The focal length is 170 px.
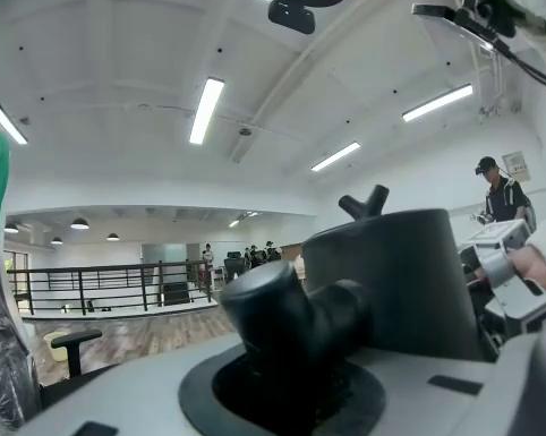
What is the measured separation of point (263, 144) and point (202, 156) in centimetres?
151.8

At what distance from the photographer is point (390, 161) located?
3791 millimetres

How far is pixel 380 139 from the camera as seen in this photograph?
3597 mm

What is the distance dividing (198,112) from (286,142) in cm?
230.3

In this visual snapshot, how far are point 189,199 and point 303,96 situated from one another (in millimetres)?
3109

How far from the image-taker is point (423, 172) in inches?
122.97

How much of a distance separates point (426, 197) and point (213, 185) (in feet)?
16.16

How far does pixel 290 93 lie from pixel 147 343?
4.27m

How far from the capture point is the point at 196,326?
2.13 m

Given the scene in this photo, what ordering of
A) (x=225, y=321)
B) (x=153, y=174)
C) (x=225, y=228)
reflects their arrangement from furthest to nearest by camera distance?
(x=225, y=228) > (x=153, y=174) > (x=225, y=321)

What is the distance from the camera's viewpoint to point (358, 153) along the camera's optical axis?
4.12 metres

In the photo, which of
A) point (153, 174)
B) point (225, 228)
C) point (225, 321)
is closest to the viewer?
point (225, 321)

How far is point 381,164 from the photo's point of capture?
400.4cm

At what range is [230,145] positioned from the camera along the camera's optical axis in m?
3.97

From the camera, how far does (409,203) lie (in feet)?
11.11

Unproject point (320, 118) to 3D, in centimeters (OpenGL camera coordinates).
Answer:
(95.8, 209.1, -330.6)

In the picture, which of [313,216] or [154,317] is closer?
[154,317]

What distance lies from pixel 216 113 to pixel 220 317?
12.568 ft

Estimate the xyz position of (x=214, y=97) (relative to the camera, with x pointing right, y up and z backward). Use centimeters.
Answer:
(-72.3, 153.6, -192.3)

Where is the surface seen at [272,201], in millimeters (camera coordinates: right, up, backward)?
(-15, 484, -4838)

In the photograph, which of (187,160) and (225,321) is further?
(187,160)

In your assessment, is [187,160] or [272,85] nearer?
[272,85]

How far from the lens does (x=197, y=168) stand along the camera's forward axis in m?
3.91
